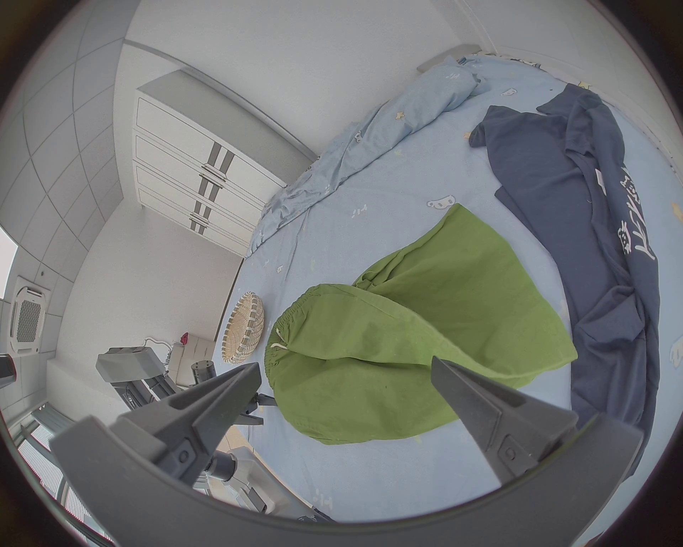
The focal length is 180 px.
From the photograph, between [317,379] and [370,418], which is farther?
[317,379]

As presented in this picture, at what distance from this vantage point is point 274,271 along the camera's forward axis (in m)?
0.740

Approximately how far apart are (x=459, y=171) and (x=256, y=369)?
426mm

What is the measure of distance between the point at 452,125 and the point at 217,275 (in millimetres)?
3876

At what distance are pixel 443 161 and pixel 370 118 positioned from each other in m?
0.445

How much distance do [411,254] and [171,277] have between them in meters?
3.791

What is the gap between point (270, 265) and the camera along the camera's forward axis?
82.2 centimetres

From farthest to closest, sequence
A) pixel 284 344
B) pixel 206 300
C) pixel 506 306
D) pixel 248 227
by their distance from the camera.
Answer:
pixel 206 300 → pixel 248 227 → pixel 284 344 → pixel 506 306

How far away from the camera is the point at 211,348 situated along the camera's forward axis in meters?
2.634

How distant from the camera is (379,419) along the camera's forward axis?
19.8 cm

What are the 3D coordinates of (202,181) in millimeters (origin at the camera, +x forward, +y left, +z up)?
(1298, 1233, 828)

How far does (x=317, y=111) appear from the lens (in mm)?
1201

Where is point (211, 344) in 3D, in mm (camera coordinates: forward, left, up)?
(2664, 2224, -1216)

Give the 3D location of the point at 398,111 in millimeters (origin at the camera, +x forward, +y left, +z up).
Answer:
(458, -186, 523)

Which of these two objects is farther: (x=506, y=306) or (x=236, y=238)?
(x=236, y=238)

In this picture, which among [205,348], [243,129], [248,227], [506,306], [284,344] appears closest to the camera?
[506,306]

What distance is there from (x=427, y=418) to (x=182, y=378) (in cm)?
372.8

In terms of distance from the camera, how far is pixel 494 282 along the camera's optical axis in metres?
0.179

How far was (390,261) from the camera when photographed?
0.299 metres

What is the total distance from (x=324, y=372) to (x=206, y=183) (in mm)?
1849

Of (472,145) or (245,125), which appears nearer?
(472,145)

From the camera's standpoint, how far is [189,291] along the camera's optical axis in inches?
106.23

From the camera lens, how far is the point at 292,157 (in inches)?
56.59
